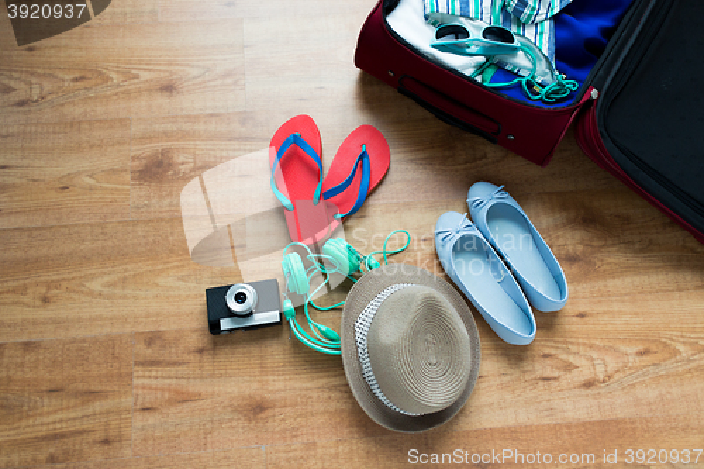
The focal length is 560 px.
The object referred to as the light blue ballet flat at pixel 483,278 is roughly 274 mm long.
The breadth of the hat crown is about 190 mm.
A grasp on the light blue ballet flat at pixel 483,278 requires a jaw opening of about 86 mm.
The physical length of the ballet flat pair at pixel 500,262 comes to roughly 281 mm.
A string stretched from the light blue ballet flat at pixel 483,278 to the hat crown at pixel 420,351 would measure 239 mm.
